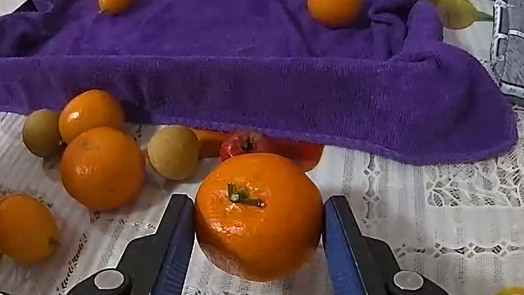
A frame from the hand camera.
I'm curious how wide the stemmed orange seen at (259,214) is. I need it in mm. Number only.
38
